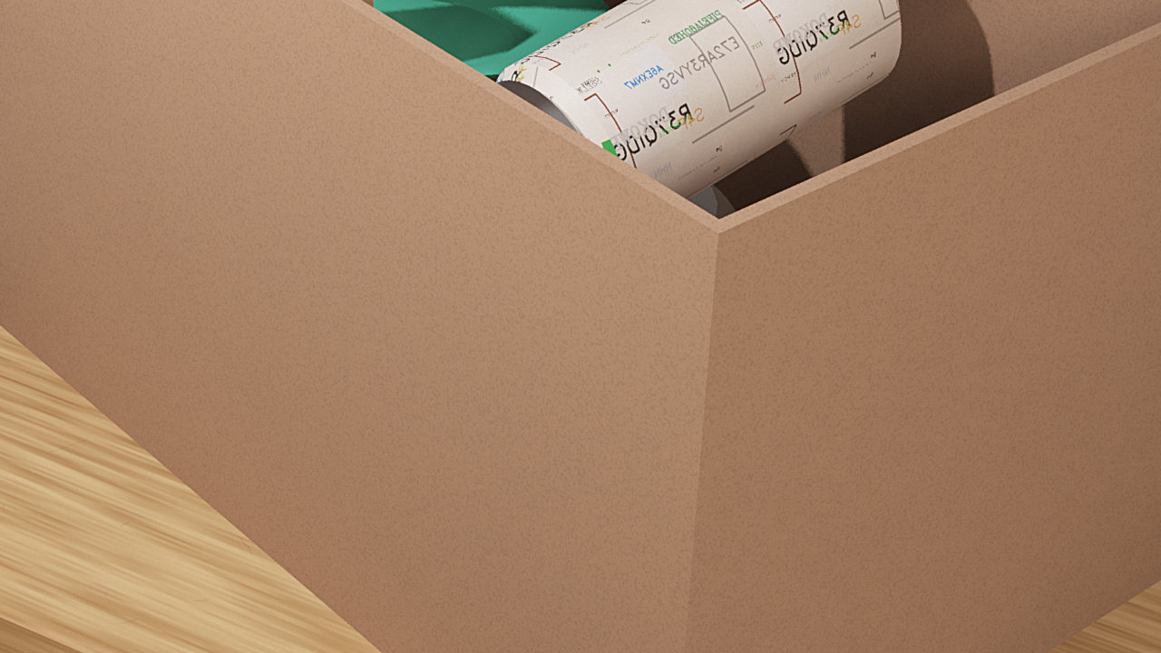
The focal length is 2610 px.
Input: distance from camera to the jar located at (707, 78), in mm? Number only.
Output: 808
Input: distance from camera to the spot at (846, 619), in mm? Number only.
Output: 731
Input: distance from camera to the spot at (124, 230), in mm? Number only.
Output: 846
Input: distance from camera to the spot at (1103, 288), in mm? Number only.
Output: 743
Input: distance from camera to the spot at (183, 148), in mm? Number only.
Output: 795
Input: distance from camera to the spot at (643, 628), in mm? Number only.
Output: 693
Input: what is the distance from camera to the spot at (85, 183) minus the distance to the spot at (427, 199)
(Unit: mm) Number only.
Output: 156
